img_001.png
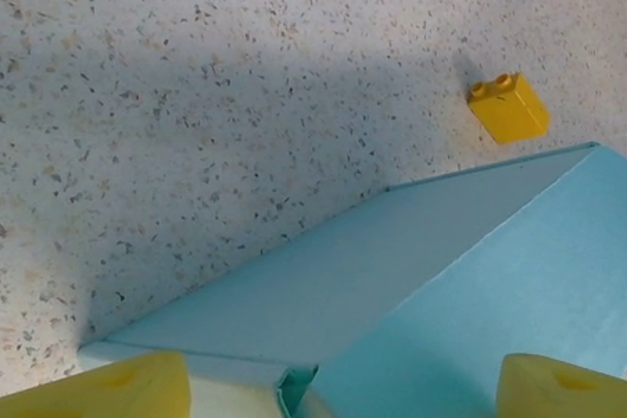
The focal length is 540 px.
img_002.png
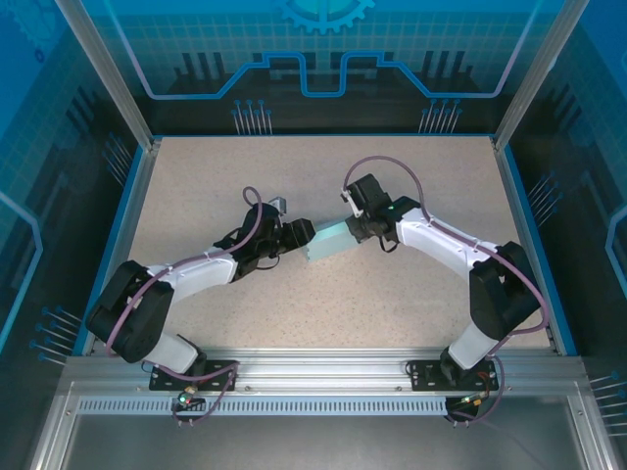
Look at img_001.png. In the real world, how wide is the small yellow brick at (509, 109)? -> 3.6 centimetres
